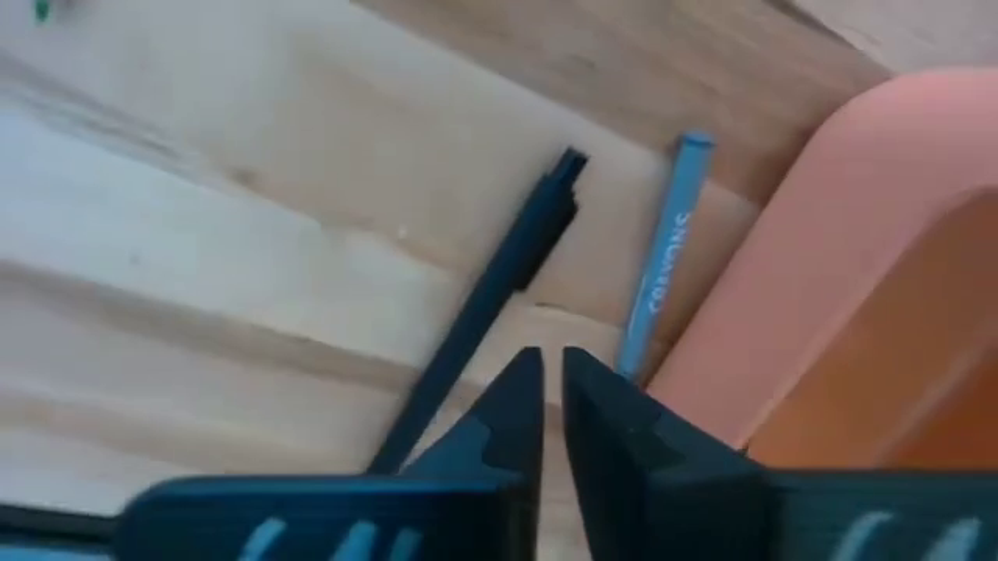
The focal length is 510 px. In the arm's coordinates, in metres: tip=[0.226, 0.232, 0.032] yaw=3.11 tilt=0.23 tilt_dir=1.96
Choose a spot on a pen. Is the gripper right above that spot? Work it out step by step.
Pen: pixel (485, 304)
Spot straight below the gripper: (532, 271)
Offset right in the picture ≈ -0.014 m
Offset up in the picture ≈ -0.009 m
Picture right, in the arm's axes = (cos(yaw), sin(yaw)) = (cos(3.11), sin(3.11)) = (-1.000, 0.032)
Picture up, in the arm's axes = (-sin(yaw), cos(yaw)) = (-0.032, -1.000)
Move = offset right × picture right + offset up × picture up = -0.014 × (-1.000, 0.032) + (-0.009) × (-0.032, -1.000) = (0.014, 0.009) m
Goal = tip + move = (0.226, 0.232) + (0.014, 0.009) = (0.240, 0.241) m
Distance to move = √(0.014² + 0.009²) = 0.017 m
Lined up (within 0.02 m)? 0.017 < 0.02, so yes
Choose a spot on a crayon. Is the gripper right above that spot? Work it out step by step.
Crayon: pixel (663, 289)
Spot straight below the gripper: (532, 271)
Offset right in the picture ≈ 0.042 m
Offset up in the picture ≈ -0.012 m
Picture right, in the arm's axes = (cos(yaw), sin(yaw)) = (cos(3.11), sin(3.11)) = (-1.000, 0.032)
Picture up, in the arm's axes = (-sin(yaw), cos(yaw)) = (-0.032, -1.000)
Move = offset right × picture right + offset up × picture up = 0.042 × (-1.000, 0.032) + (-0.012) × (-0.032, -1.000) = (-0.042, 0.013) m
Goal = tip + move = (0.226, 0.232) + (-0.042, 0.013) = (0.184, 0.245) m
Distance to move = √((-0.042)² + 0.013²) = 0.044 m
Lined up (within 0.02 m)? 0.044 ≥ 0.02, so no
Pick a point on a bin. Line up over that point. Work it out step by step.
Bin: pixel (852, 267)
Spot straight below the gripper: (532, 271)
Offset right in the picture ≈ 0.063 m
Offset up in the picture ≈ 0.020 m
Picture right, in the arm's axes = (cos(yaw), sin(yaw)) = (cos(3.11), sin(3.11)) = (-1.000, 0.032)
Picture up, in the arm's axes = (-sin(yaw), cos(yaw)) = (-0.032, -1.000)
Move = offset right × picture right + offset up × picture up = 0.063 × (-1.000, 0.032) + 0.020 × (-0.032, -1.000) = (-0.064, -0.018) m
Goal = tip + move = (0.226, 0.232) + (-0.064, -0.018) = (0.162, 0.214) m
Distance to move = √((-0.064)² + (-0.018)²) = 0.066 m
Lined up already (within 0.02 m)? 0.066 ≥ 0.02, so no
